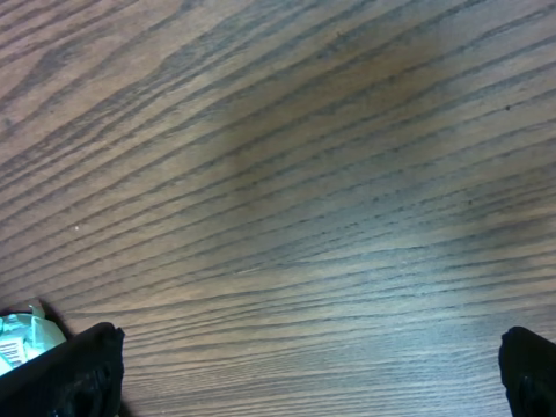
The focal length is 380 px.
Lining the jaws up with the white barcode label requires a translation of 169 mm to the left and 81 mm down.
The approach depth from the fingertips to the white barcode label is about 78 mm.
